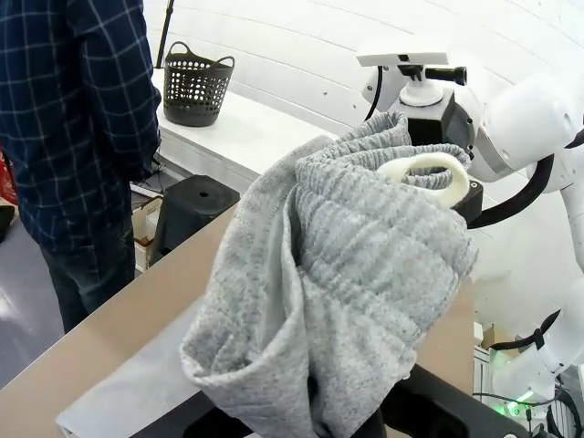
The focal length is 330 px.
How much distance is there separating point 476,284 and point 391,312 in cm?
196.0

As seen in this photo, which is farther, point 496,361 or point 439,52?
point 496,361

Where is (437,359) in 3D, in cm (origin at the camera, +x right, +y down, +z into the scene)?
(25.6, 23.8, 50.3)

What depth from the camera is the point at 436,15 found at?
1237 millimetres

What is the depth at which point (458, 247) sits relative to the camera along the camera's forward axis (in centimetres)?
8.6

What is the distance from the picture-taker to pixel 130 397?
1.067 ft

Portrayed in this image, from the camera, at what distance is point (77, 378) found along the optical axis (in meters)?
0.315

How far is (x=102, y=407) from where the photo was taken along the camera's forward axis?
11.83 inches

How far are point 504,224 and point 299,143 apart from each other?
1.202 metres

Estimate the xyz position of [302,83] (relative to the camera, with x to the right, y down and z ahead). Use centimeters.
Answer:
(6.2, -73.1, 162.0)

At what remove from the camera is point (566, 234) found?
1341mm

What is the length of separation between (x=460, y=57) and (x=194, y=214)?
4.505 feet

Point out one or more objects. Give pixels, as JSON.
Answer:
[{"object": "gathered waistband", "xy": [384, 196]}]

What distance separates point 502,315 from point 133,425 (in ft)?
6.761

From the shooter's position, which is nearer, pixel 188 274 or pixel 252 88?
pixel 188 274

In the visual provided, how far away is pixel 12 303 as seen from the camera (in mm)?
1132

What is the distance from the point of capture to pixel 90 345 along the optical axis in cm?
35.7

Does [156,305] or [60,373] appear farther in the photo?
[156,305]
